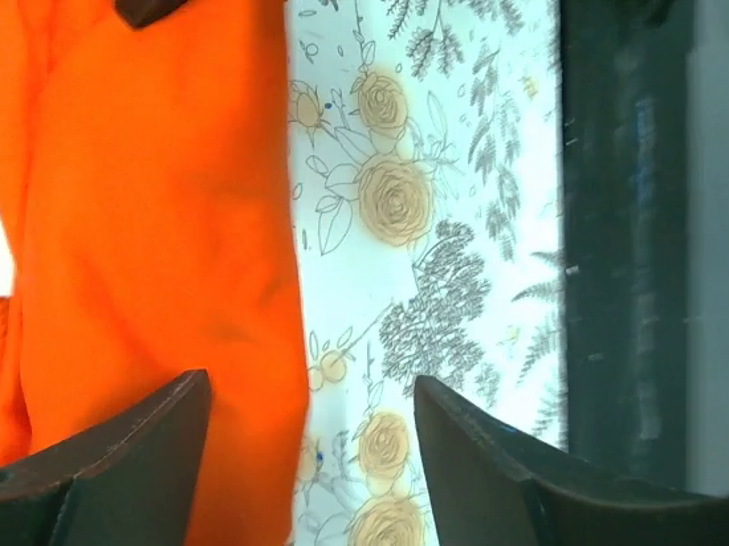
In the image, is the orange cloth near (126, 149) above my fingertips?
yes

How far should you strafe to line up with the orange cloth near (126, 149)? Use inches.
1.9 in to the left

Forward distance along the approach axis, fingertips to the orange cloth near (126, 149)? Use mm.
~42 mm

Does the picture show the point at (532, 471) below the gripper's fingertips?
yes

